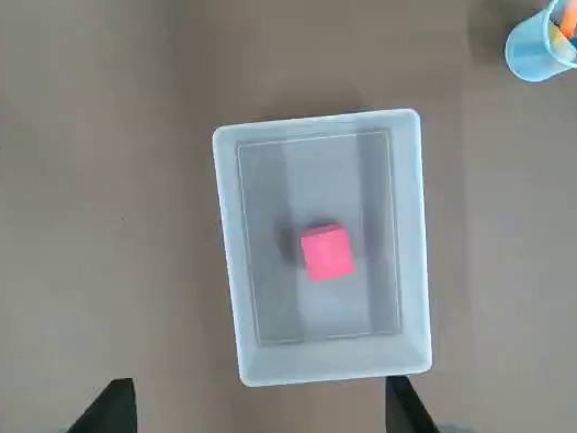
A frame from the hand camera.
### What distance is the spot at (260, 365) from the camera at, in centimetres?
Estimated at 56.7 centimetres.

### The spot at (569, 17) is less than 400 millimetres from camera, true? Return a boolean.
false

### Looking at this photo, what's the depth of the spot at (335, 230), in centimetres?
The spot at (335, 230) sits about 54.7 centimetres away.

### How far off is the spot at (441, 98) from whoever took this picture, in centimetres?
Estimated at 58.0 centimetres.

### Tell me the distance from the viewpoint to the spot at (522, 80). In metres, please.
0.576 metres, roughly.

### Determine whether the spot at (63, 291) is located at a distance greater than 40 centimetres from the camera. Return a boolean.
true

